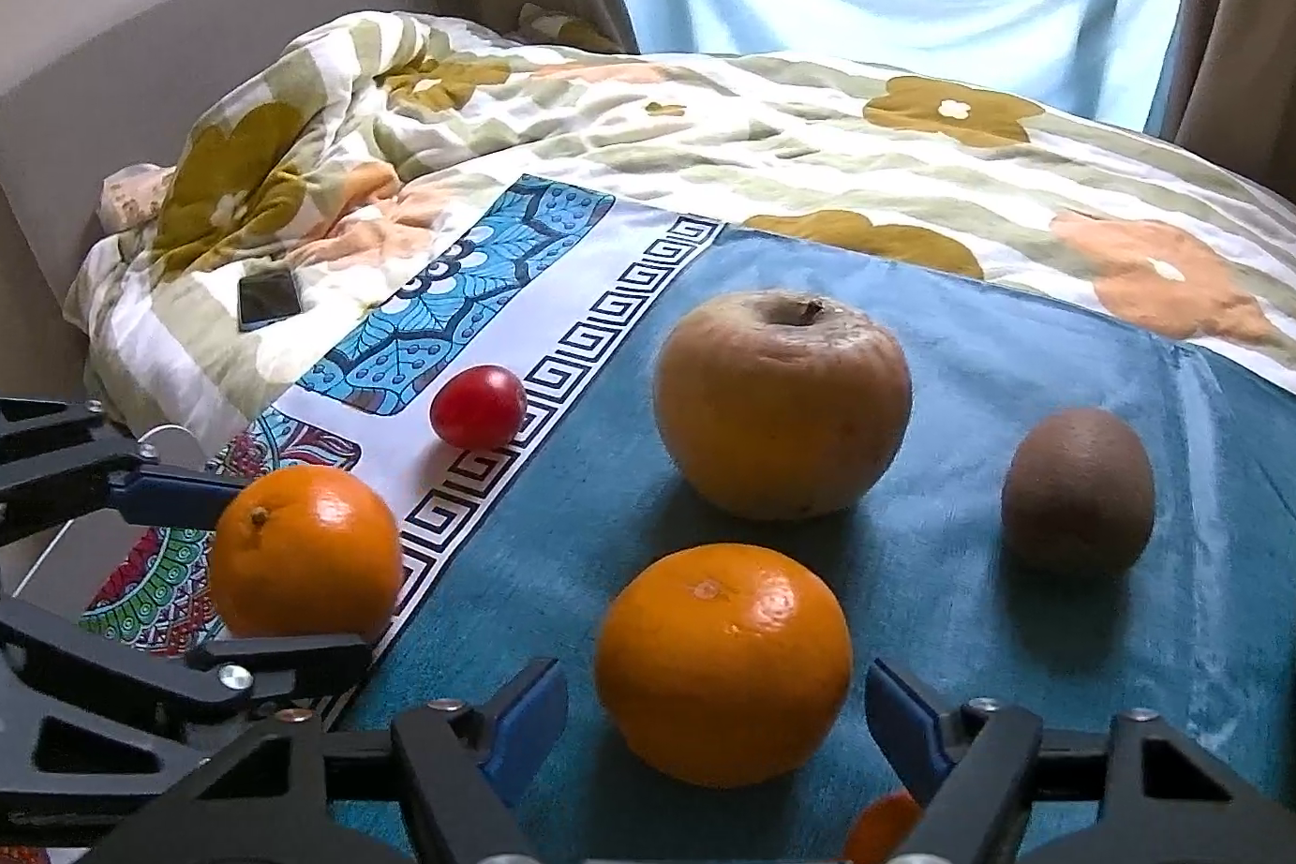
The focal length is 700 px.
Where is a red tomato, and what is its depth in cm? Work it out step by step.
Location: (478, 405)
Endpoints: (478, 365), (478, 451)
Apparent span = 451 - 365 = 86 px
Physical span ≈ 2.9 cm
Distance from the camera = focal length * physical span / apparent span = 700 * 2.9 / 86 = 23.6 cm
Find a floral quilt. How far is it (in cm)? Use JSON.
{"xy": [796, 145], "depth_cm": 84.0}
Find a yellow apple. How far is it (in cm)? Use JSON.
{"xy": [782, 403], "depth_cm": 17.4}
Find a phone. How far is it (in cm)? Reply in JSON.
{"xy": [269, 297], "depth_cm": 66.4}
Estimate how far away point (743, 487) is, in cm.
18.6
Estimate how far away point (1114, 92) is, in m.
1.081
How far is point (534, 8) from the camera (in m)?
1.311
